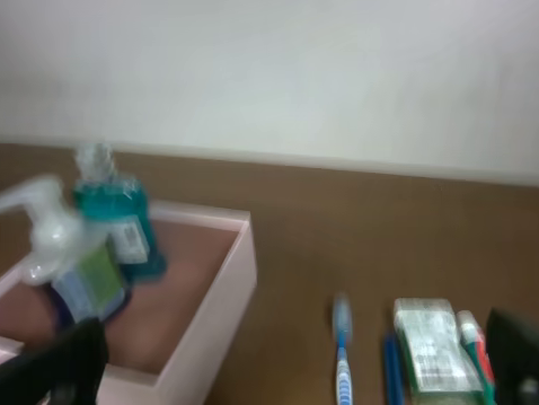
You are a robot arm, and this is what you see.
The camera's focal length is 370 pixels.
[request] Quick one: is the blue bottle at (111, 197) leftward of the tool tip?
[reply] yes
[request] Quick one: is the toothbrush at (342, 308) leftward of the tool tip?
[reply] no
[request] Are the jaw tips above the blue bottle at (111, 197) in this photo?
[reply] no
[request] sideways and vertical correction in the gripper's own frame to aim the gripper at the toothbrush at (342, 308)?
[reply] 0.06 m right and 0.18 m down
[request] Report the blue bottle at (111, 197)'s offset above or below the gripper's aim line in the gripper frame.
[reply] 0.08 m down
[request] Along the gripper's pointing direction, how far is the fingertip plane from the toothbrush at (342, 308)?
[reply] approximately 0.22 m
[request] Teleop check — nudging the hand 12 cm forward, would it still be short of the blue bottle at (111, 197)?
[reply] yes
